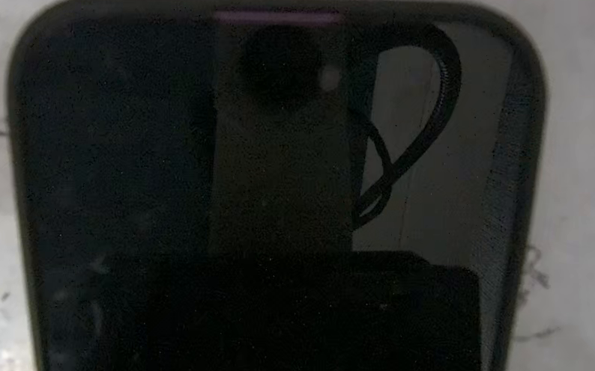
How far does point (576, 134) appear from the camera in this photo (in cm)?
8.4

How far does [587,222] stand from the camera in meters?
0.087

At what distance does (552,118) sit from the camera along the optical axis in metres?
0.083

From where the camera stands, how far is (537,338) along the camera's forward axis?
0.300 ft

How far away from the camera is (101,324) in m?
0.073

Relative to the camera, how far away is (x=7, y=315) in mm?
88

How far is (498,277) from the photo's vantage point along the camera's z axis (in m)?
0.076

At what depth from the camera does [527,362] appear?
93 millimetres

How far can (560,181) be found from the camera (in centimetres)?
8.5
